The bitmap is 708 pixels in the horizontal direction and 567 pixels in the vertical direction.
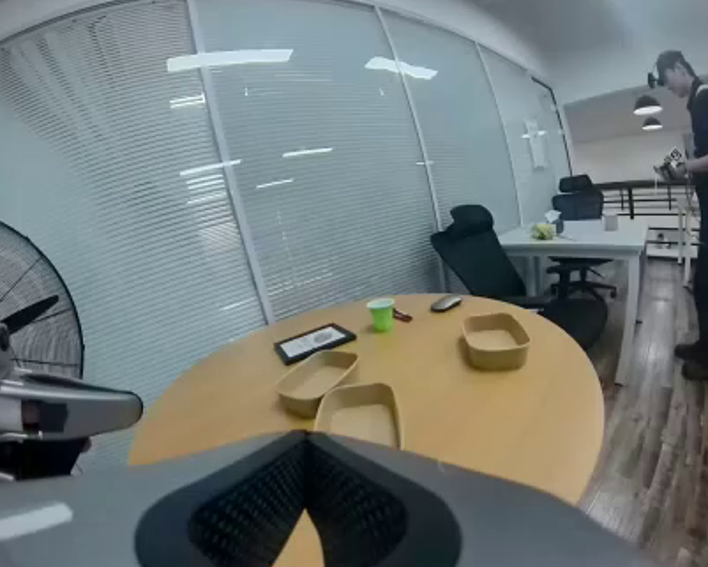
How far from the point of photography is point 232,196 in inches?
38.82

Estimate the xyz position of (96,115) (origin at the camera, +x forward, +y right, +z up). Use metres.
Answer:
(0.654, -0.960, 0.694)

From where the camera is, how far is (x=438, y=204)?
1.617 m

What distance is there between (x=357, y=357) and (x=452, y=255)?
1073mm

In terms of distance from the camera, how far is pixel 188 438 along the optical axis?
376 millimetres

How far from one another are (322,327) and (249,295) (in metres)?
0.414

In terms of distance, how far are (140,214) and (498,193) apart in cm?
233.4

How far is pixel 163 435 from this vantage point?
0.387 m

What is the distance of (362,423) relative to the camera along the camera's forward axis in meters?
0.377

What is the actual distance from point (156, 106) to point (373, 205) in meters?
1.086

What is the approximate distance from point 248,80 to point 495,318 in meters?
1.309

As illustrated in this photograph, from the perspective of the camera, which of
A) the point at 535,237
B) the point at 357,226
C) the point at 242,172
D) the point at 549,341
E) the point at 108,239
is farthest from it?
the point at 535,237

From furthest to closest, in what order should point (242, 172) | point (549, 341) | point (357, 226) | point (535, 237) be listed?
point (535, 237)
point (357, 226)
point (242, 172)
point (549, 341)

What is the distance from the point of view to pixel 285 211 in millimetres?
1111

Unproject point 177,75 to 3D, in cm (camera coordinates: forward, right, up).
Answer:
(81.5, -69.5, 90.5)

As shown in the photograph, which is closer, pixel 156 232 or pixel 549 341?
pixel 549 341

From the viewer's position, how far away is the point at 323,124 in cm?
118.7

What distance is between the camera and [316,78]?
3.778ft

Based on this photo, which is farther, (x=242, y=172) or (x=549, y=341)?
(x=242, y=172)

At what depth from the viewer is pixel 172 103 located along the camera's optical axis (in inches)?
32.31

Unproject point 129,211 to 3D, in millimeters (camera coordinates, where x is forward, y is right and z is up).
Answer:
(771, -823, 292)

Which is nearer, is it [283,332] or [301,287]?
[283,332]

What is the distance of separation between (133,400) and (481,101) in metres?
2.639
